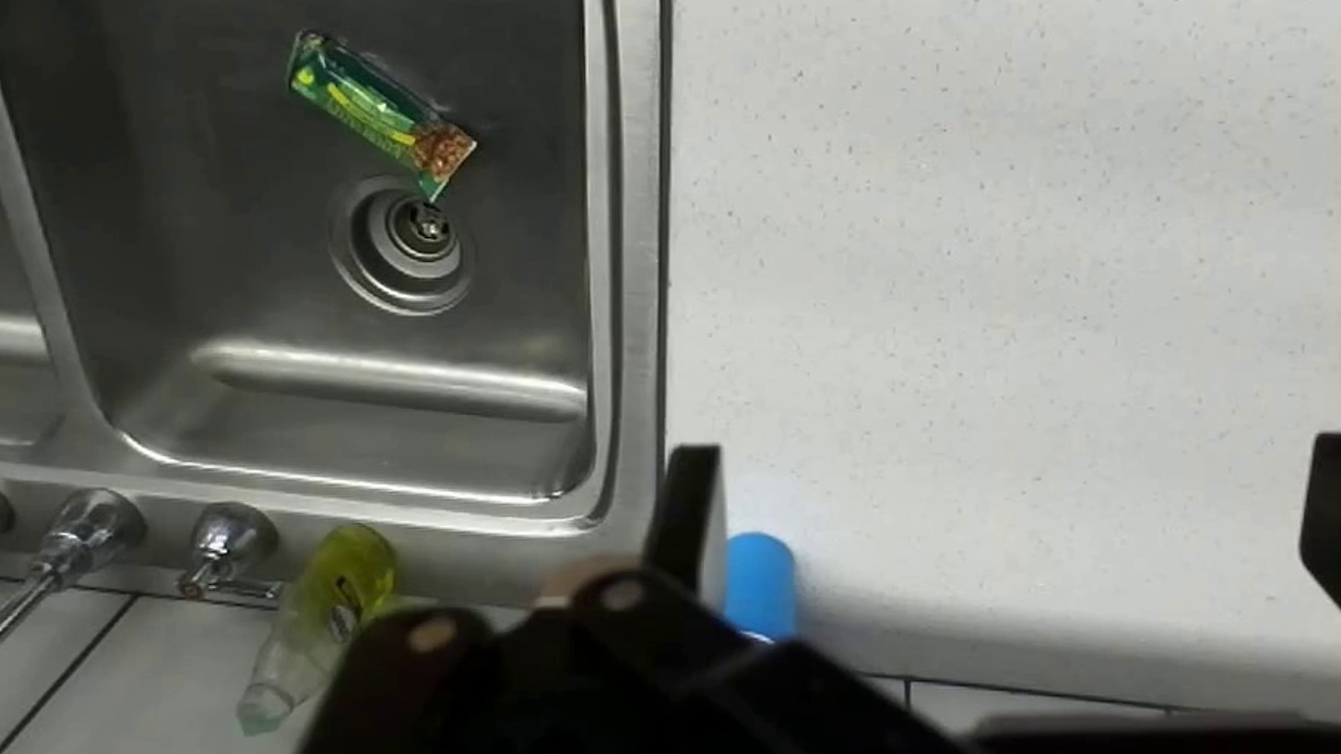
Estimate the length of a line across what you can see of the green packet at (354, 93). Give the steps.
Physical size ≈ 13.6 cm
Endpoints: (293, 45), (454, 171)
Size in the image = sqrt((454 - 293)^2 + (171 - 45)^2) = 204 px
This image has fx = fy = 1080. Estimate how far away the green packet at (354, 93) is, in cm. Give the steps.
Depth = focal length * physical size / size in the image = 1080 * 13.6 / 204 = 72.0 cm
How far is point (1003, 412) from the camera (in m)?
0.714
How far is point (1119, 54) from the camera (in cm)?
59.5
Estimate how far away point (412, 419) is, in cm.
84.6
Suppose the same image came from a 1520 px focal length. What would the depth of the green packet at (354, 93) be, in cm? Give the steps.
Depth = focal length * physical size / size in the image = 1520 * 13.6 / 204 = 101.3 cm
